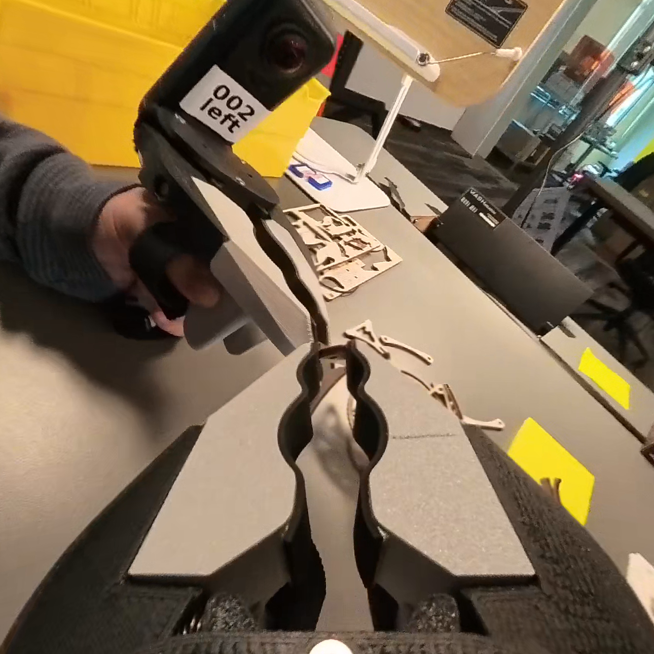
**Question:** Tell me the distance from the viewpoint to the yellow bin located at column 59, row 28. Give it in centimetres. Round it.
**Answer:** 28 centimetres.

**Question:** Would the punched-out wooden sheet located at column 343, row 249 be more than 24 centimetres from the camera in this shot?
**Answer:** Yes.

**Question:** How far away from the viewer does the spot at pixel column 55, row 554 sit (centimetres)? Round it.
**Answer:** 16 centimetres.

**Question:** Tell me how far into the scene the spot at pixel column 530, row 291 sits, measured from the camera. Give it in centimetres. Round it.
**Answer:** 62 centimetres.

